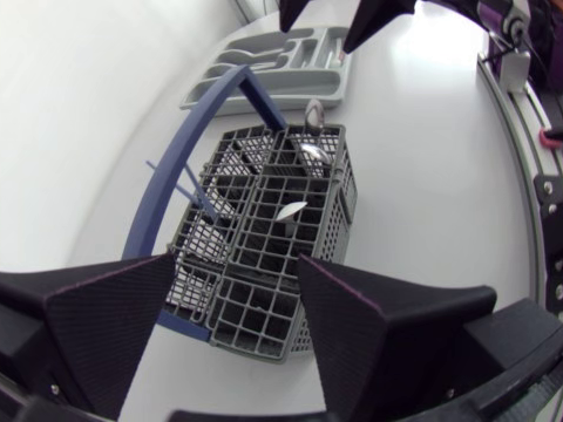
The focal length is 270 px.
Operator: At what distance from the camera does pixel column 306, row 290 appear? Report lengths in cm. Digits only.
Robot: 9.1
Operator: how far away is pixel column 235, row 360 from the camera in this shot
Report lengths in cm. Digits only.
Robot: 28.7
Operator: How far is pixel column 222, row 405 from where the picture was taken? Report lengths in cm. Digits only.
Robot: 25.9
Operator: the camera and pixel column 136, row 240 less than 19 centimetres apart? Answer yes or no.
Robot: yes
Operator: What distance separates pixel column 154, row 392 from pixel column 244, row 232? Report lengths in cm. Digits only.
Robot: 29.7
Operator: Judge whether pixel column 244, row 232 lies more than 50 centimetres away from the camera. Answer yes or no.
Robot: no
